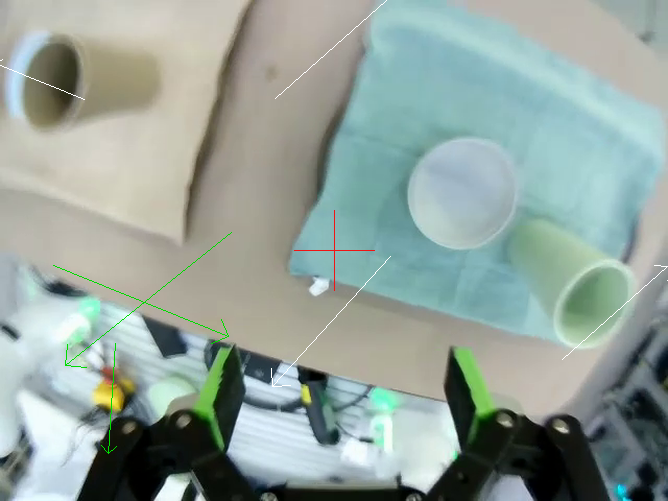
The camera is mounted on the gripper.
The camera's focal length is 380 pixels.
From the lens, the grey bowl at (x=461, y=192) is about 15.7 in away.
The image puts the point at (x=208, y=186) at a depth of 16.8 in.
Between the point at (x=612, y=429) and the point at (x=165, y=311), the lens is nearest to the point at (x=165, y=311).
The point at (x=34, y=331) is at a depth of 21.8 in.
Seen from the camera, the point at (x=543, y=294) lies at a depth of 12.3 in.
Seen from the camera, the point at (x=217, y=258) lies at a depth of 18.3 in.
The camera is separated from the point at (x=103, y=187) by 16.7 in.
